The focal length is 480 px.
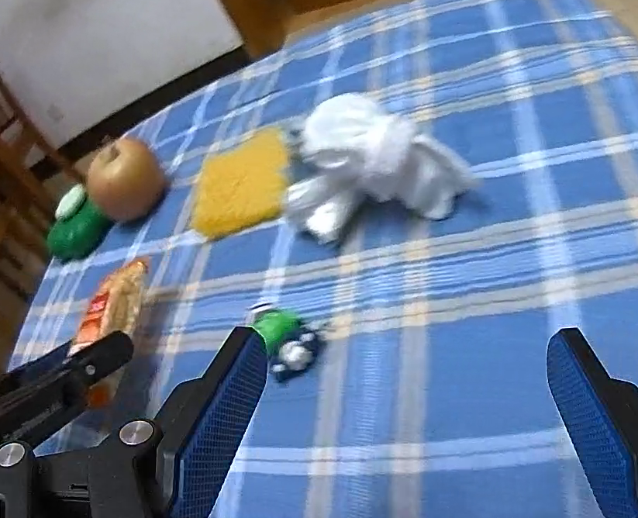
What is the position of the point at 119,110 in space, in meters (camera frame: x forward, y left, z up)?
(2.132, 1.003, 0.686)

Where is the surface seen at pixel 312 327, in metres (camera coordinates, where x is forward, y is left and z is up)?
(0.235, 0.004, -0.034)

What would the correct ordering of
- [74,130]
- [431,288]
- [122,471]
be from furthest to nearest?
[74,130] > [431,288] > [122,471]

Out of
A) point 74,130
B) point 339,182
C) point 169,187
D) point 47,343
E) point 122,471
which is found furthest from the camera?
point 74,130

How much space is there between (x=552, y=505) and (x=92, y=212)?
0.410m

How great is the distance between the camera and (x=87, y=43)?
1.845 m

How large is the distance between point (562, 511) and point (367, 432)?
86mm

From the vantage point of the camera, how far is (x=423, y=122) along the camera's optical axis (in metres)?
0.297

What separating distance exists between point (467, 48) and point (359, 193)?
164mm

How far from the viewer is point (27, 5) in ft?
5.490

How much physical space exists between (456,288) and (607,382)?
13.2cm

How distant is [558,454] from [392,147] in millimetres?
152

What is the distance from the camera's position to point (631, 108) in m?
0.222

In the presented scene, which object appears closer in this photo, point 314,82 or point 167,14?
point 314,82

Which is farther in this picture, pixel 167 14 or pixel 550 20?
pixel 167 14

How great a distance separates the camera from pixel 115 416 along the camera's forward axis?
0.869ft

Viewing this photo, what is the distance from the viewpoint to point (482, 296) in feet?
0.670

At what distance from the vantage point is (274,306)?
0.260m

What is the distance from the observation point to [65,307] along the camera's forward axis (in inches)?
14.61

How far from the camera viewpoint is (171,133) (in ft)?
1.550

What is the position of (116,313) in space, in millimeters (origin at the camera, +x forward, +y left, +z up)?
(262, 119, -34)

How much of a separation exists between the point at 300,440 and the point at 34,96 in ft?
8.312

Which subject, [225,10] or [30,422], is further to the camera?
[225,10]
